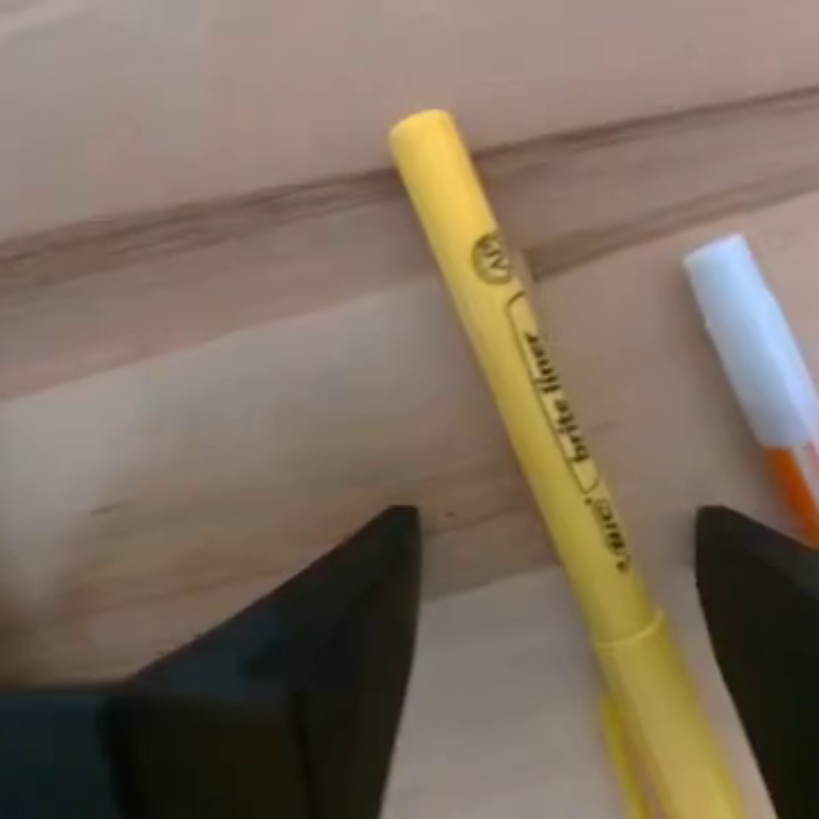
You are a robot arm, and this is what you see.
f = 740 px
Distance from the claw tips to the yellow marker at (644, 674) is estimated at 2.1 cm.
